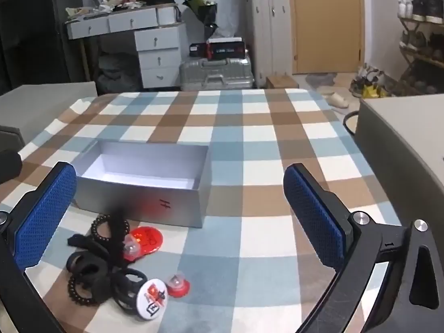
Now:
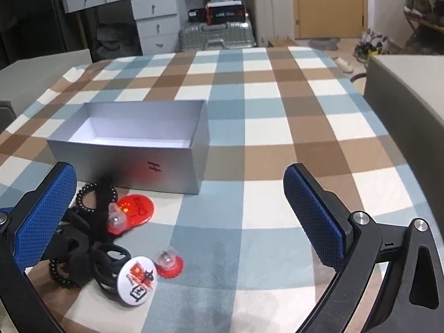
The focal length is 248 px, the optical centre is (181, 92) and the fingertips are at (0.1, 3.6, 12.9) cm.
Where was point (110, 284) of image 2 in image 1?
[128, 302]
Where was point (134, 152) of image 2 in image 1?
[144, 190]
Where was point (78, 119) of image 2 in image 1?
[90, 157]
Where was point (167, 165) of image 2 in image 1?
[174, 202]
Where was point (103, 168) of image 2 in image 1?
[115, 202]
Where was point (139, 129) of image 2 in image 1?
[147, 168]
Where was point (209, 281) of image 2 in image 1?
[211, 300]
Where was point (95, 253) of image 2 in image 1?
[115, 276]
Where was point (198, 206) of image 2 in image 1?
[202, 238]
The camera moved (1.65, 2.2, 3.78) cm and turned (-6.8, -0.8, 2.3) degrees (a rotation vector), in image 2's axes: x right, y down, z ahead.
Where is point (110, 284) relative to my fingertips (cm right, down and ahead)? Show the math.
Match in image 1: (128, 302)
Lens distortion: too large to triangulate
Depth by eye ≈ 13.8 cm
Right of the camera ≈ -5.3 cm
Down from the camera ≈ 14.4 cm
Offset = (right, down, depth) - fingertips = (-5.3, 14.4, 13.8) - (0.1, 3.6, 12.9) = (-5.4, 10.8, 0.9) cm
Would the fingertips close on that exact spot? no
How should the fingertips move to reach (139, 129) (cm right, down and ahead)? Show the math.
Match in image 1: (147, 168)
Lens distortion: small
Without the rotation = (147, 168) rotated by (6.8, 0.8, -2.3) degrees = (154, 138)
Shift in x = 154 - 139 = 15 px
Pixels from centre = 154 - 181 = -27 px
Depth = (focal length * move right - pixels from centre * move ahead) / shift = (248 * 1.65 - (-27) * 3.78) / 15 = (409.2 - (-102.06)) / 15 = 511.26 / 15 = 34.1 cm
Right of the camera ≈ -5.9 cm
Down from the camera ≈ 5.2 cm
Offset = (right, down, depth) - fingertips = (-5.9, 5.2, 34.1) - (0.1, 3.6, 12.9) = (-6.0, 1.6, 21.2) cm
Would the fingertips close on that exact spot? no
